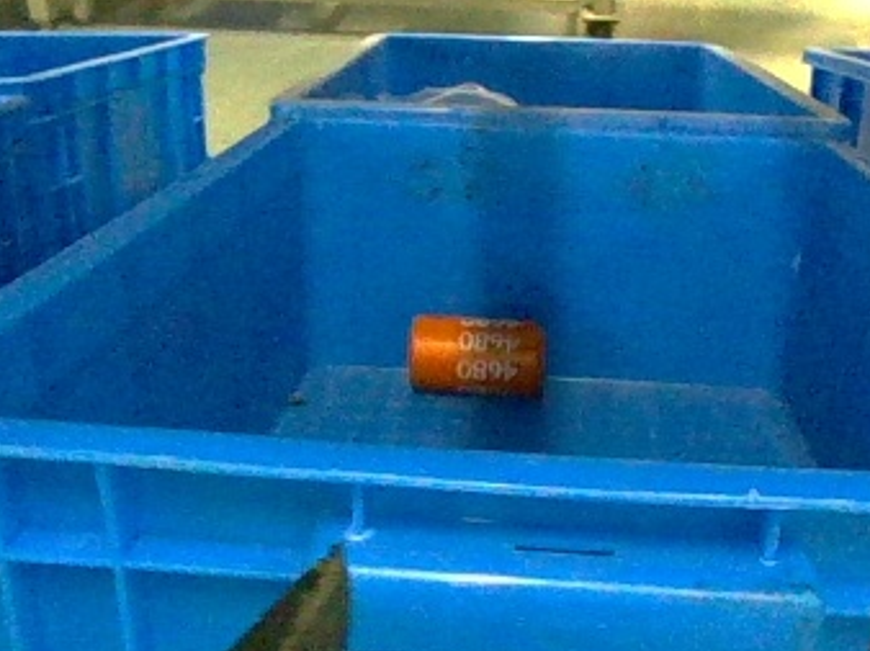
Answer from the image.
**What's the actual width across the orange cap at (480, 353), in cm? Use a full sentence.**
From the image, the width of the orange cap at (480, 353) is estimated at 4.7 cm.

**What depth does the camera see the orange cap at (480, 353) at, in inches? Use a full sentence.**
Along the camera's viewing axis, the orange cap at (480, 353) is 23.7 in out.

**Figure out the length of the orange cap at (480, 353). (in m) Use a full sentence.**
The longest visible dimension of the orange cap at (480, 353) is 0.080 m.

